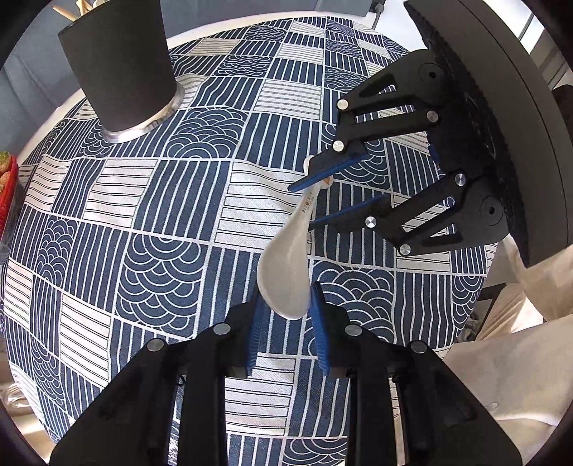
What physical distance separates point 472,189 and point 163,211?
0.21 metres

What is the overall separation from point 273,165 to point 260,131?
0.05 metres

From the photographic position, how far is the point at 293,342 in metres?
0.14

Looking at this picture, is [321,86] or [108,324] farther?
[321,86]

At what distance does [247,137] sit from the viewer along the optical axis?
195 mm

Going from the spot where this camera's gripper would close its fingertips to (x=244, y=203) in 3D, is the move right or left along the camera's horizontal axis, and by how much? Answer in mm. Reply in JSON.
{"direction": "left", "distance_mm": 33}

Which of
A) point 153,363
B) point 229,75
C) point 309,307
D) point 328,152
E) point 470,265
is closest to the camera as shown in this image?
point 153,363

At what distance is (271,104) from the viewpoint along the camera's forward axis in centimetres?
21.6

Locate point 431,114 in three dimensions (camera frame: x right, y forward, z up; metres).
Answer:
(0.076, 0.084, 0.062)

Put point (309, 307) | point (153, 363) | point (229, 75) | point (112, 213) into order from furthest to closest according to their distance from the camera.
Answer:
point (229, 75), point (112, 213), point (309, 307), point (153, 363)

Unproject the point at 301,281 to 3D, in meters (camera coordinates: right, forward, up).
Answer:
(0.009, 0.117, -0.026)

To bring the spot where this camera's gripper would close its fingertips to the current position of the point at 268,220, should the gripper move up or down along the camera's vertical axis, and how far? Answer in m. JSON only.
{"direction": "up", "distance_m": 0.045}

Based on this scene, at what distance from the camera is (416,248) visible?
0.12m

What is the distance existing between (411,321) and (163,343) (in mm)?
180

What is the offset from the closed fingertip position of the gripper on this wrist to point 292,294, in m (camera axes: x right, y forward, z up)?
(0.004, -0.021, 0.004)

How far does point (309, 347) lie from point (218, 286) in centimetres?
7.9

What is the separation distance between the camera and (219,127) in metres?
0.20

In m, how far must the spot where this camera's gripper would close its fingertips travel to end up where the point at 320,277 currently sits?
0.04

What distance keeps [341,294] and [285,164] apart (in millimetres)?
119

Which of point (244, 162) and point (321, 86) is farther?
point (321, 86)

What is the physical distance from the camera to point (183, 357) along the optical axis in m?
0.07

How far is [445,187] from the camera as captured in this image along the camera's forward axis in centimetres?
9.5

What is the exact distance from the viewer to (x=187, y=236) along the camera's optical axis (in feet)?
0.52

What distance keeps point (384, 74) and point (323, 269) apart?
14.0 centimetres

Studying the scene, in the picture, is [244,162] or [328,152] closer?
[328,152]

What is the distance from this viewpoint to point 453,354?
0.470ft

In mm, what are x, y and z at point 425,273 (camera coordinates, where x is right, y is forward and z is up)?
(129, 171, -37)
